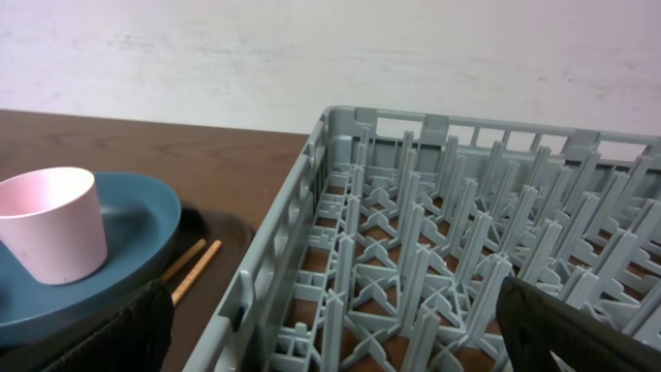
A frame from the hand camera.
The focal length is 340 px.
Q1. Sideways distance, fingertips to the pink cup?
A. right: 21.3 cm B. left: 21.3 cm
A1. B

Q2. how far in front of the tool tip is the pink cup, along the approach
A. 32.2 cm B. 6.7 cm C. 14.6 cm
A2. C

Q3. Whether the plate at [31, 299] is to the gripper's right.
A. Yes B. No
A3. B

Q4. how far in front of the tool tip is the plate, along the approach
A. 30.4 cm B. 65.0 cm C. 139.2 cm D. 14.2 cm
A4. D

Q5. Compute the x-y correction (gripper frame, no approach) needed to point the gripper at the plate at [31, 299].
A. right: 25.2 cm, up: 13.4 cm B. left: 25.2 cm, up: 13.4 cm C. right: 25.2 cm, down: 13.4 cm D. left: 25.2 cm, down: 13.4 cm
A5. D

